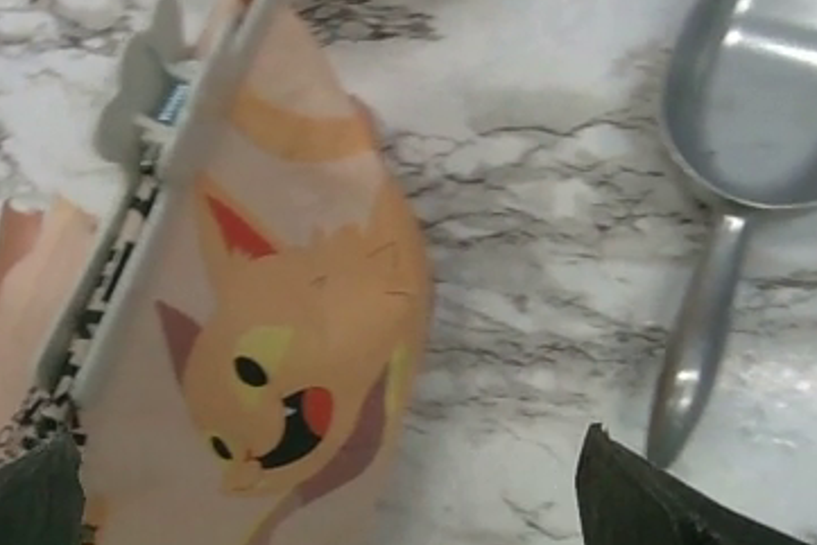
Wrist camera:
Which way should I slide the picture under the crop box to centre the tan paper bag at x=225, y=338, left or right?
right
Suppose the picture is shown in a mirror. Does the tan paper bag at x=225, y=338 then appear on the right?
yes
